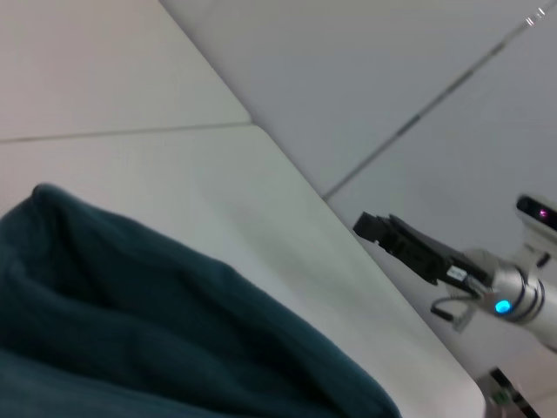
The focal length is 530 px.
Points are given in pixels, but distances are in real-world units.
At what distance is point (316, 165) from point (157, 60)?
0.968ft

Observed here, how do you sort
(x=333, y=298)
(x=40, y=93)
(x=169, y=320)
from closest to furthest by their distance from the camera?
1. (x=169, y=320)
2. (x=40, y=93)
3. (x=333, y=298)

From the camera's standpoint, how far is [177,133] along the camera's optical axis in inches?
27.06

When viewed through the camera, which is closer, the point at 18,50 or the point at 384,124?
the point at 18,50

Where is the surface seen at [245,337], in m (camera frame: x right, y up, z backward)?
(-0.021, -0.100, -0.423)

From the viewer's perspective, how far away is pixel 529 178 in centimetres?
73.7

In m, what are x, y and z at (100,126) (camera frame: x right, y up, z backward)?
(-0.187, 0.093, -0.581)

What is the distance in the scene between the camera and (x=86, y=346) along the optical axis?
0.367 meters

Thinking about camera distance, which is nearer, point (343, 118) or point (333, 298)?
point (333, 298)

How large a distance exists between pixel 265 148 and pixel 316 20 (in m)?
0.211

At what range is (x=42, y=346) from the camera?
14.01 inches

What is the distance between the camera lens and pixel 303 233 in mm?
744

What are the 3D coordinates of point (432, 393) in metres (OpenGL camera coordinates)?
(0.209, -0.237, -0.700)

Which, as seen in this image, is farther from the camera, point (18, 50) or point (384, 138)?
point (384, 138)

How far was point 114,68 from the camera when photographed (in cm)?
68.5

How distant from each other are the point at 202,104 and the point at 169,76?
0.201 ft

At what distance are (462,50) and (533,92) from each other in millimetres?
110

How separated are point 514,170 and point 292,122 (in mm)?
343

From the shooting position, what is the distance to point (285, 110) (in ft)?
2.888

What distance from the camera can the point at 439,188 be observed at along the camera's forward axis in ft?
2.601

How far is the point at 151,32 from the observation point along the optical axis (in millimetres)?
838

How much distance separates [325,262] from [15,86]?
1.421ft

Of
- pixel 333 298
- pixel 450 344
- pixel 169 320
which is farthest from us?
pixel 450 344
